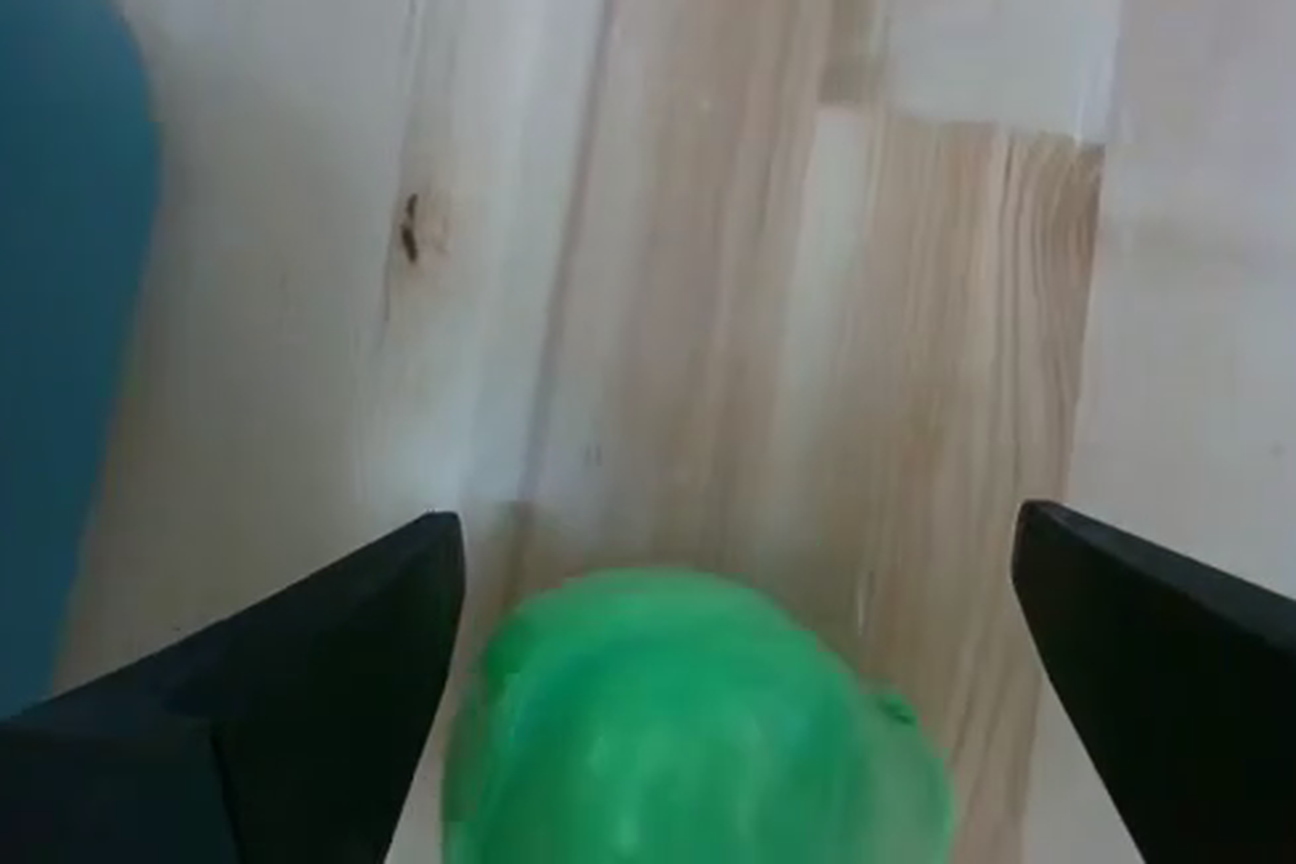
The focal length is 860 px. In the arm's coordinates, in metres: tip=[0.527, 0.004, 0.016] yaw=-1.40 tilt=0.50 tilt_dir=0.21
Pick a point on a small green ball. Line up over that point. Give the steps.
Small green ball: pixel (687, 722)
Going straight down, the gripper lands at: (727, 543)
Offset right in the image: about -0.007 m
Offset up in the image: about -0.020 m
Image right, in the arm's axes = (cos(yaw), sin(yaw)) = (cos(-1.40), sin(-1.40)) = (0.170, -0.985)
Image up, in the arm's axes = (-sin(yaw), cos(yaw)) = (0.985, 0.170)
Move = offset right * image right + offset up * image up = -0.007 * (0.170, -0.985) + (-0.020) * (0.985, 0.170) = (-0.021, 0.003) m
Goal = tip + move = (0.527, 0.004) + (-0.021, 0.003) = (0.506, 0.007) m
Distance to move = sqrt((-0.021)^2 + 0.003^2) = 0.021 m
Lined up already (within 0.02 m)? 0.021 >= 0.02, so no
